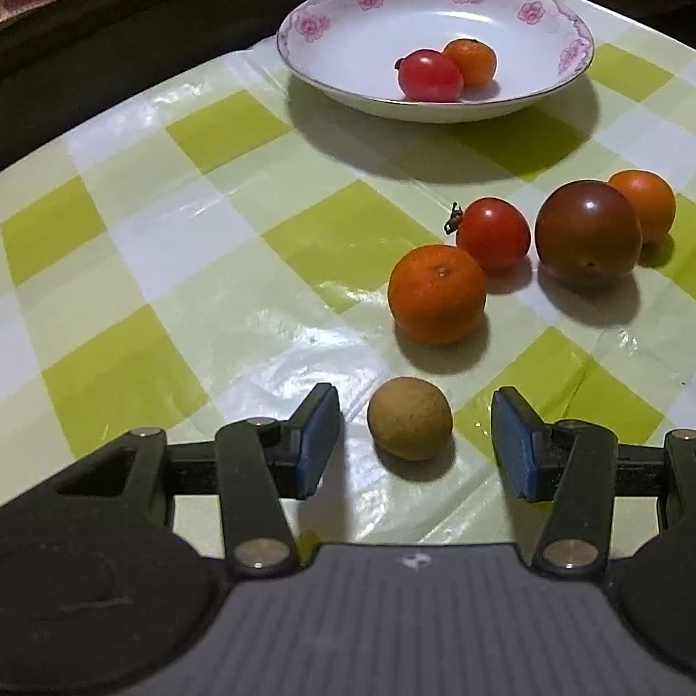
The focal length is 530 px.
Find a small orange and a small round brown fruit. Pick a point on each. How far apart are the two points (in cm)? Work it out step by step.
Small orange: pixel (436, 290), depth: about 17.1 cm
Small round brown fruit: pixel (409, 410), depth: about 14.8 cm
Gap in the image plane: about 3.5 cm
Depth gap = 17.1 - 14.8 = 2.3 cm
Straight-line distance = sqrt(gap in the image plane^2 + depth gap^2) = sqrt(3.5^2 + 2.3^2) = 4.2 cm
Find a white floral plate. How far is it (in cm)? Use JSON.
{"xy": [342, 41], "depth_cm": 31.3}
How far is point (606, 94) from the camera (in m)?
0.29
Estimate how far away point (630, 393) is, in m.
0.17
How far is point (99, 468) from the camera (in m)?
0.08
